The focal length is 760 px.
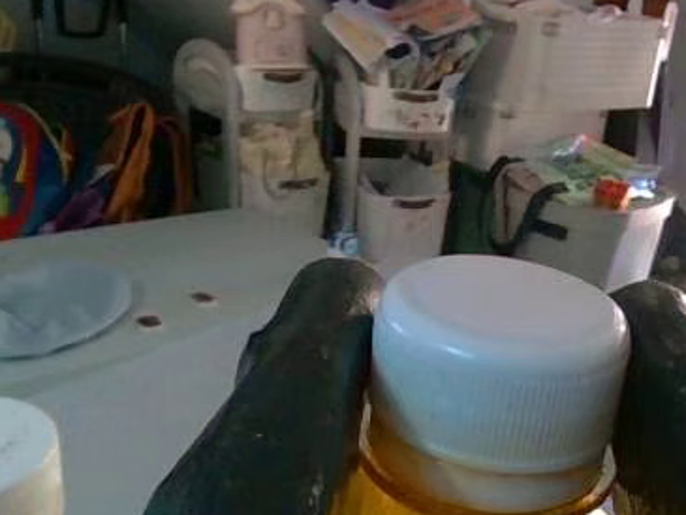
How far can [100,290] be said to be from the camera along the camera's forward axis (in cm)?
111.0

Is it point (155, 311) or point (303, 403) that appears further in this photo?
point (155, 311)

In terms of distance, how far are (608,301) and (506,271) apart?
0.012 meters

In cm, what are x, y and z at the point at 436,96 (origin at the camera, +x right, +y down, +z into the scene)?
(18.9, -32.0, 151.3)

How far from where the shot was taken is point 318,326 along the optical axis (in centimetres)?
7.8

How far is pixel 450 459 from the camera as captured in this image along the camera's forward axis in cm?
7.4

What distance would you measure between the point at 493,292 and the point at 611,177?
1573 mm

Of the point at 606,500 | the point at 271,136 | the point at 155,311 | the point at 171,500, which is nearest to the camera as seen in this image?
the point at 171,500

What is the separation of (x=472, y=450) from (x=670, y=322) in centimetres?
2.7

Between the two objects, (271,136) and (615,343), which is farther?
(271,136)

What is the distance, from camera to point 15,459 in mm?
156

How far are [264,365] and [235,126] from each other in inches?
60.73

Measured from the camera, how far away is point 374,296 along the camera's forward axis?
0.290ft

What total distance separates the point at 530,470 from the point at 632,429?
0.48 inches

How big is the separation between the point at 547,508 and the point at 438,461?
0.50 inches

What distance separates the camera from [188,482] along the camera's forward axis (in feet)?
0.204

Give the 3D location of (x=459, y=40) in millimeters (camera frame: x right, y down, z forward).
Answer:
(228, -423, 1476)

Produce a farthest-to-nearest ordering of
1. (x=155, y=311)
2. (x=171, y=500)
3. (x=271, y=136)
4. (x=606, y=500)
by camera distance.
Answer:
(x=271, y=136)
(x=155, y=311)
(x=606, y=500)
(x=171, y=500)

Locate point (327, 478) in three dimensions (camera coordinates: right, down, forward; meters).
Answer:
(-0.001, 0.018, 0.061)

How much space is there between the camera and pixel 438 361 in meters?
0.073

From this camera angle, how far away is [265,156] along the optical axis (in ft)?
5.108

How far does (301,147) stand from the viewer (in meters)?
1.582

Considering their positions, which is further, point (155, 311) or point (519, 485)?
point (155, 311)
